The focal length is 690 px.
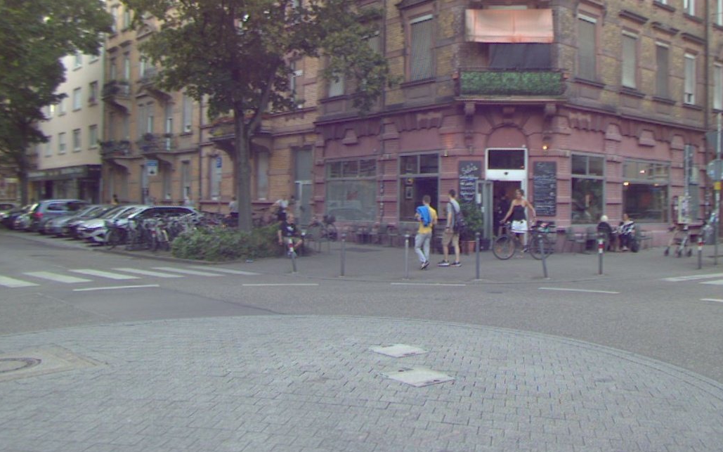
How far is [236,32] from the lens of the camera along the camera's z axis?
71.1ft

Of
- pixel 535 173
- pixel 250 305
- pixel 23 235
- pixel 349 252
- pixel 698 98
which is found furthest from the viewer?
pixel 23 235

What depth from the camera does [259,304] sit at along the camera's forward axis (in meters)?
9.97

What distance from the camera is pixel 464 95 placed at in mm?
20460

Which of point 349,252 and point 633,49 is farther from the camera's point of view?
point 633,49

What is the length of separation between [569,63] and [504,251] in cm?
679

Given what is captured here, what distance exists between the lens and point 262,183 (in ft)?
102

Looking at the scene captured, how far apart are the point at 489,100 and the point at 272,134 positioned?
11789 mm

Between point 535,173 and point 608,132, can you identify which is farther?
point 608,132

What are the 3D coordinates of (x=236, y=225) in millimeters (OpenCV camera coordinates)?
(-3917, -30, 21941)

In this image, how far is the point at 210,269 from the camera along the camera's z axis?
1628 centimetres

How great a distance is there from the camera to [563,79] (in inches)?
844

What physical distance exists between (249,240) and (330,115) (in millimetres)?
7518

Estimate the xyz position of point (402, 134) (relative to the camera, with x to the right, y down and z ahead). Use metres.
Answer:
(1.41, -2.98, 23.29)

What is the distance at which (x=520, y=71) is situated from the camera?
2030cm

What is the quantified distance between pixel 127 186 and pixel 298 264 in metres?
28.9

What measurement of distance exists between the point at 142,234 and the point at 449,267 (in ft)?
39.4

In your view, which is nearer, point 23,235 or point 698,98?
point 698,98

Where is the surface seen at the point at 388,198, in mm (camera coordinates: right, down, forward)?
(942, -917, 23869)

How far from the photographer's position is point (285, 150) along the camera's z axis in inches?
1149

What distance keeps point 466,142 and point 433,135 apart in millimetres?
1393

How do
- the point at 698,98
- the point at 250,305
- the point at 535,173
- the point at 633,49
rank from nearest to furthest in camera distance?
the point at 250,305, the point at 535,173, the point at 633,49, the point at 698,98

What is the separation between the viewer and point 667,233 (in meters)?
21.6
